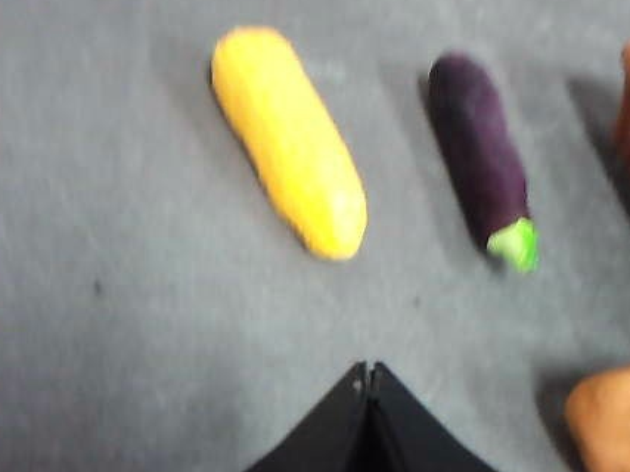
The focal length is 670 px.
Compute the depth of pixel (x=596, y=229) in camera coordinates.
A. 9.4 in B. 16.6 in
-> B
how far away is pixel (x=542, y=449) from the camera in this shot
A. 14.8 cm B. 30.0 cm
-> B
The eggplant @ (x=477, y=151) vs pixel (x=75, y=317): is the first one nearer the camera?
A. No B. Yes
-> A
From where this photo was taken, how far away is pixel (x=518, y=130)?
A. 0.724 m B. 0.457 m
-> B
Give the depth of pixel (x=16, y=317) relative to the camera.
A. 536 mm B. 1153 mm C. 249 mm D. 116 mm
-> C
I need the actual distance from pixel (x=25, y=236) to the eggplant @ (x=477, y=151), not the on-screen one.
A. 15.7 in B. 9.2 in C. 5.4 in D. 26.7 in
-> B
